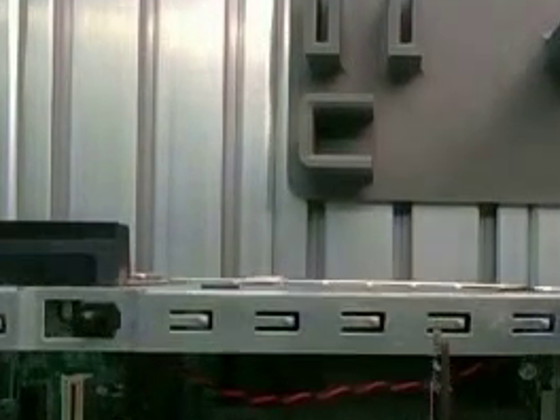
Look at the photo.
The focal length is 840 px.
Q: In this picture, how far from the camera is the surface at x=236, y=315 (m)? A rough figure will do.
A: It's roughly 0.22 m from the lens.
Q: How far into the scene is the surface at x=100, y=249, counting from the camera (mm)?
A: That's 252 mm.
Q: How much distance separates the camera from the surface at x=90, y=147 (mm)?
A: Maybe 401 mm.
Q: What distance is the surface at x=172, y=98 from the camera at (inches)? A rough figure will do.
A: 16 in from the camera.
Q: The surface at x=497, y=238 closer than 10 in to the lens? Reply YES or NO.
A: NO
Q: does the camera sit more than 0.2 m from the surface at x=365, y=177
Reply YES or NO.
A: YES
